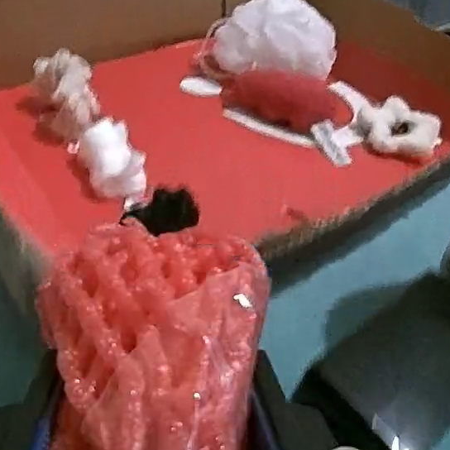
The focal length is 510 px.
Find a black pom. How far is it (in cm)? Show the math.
Location: (166, 211)
Endpoints: (122, 218), (197, 204)
Apparent size = sqrt((197 - 122)^2 + (218 - 204)^2) = 76 px
Actual size ≈ 3.3 cm
Distance from the camera = focal length * actual size / apparent size = 510 * 3.3 / 76 = 22.1 cm
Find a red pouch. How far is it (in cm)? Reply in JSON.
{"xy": [284, 97], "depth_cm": 32.2}
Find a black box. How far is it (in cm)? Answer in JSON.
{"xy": [410, 366], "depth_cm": 12.4}
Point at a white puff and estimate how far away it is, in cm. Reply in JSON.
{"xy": [278, 34], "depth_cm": 34.7}
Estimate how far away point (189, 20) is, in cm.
42.2
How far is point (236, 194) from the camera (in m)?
0.28
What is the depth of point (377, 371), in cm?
12.3
